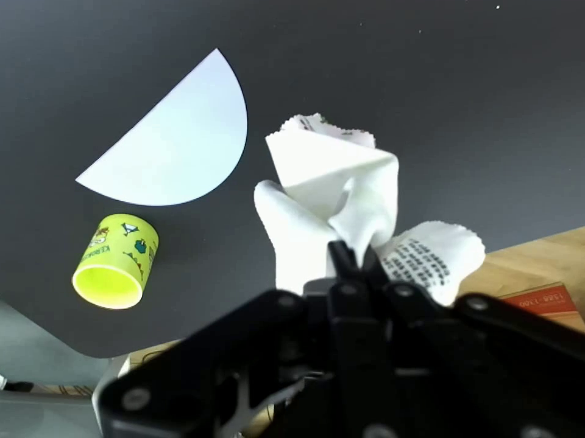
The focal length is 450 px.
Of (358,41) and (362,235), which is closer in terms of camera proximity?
(362,235)

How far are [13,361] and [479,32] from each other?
1.694 m

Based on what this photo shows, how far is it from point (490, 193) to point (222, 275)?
1.287 ft

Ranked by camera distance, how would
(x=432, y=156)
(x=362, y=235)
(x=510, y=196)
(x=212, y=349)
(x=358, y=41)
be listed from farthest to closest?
1. (x=510, y=196)
2. (x=432, y=156)
3. (x=358, y=41)
4. (x=362, y=235)
5. (x=212, y=349)

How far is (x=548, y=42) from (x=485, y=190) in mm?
183

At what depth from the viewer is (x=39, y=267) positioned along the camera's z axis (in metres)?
0.678

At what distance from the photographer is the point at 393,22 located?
43.1 centimetres

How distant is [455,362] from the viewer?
92 millimetres

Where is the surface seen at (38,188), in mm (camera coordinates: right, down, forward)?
(-333, -40, 571)

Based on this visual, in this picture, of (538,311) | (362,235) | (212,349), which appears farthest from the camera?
(538,311)

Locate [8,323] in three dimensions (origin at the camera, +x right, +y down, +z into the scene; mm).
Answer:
(-885, 328, 1352)

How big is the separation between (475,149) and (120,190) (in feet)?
1.436

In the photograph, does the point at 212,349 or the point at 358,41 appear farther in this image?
the point at 358,41

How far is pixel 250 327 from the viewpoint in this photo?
0.107 m

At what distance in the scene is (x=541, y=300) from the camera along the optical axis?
71.07 inches

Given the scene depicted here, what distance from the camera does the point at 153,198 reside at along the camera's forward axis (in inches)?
22.75

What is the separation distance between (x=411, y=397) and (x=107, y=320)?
77.8 centimetres

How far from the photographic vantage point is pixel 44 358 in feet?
4.837

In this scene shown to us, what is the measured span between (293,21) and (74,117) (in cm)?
26.9

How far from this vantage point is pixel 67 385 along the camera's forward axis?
5.224ft

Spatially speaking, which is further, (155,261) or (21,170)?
(155,261)

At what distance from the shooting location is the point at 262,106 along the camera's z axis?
0.490m

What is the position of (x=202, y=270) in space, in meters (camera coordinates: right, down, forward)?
(-0.138, 0.079, 0.676)
